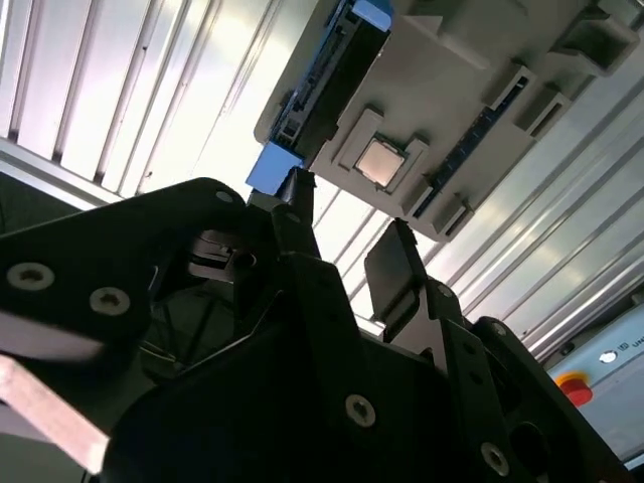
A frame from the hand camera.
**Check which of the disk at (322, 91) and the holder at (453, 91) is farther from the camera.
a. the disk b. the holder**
b

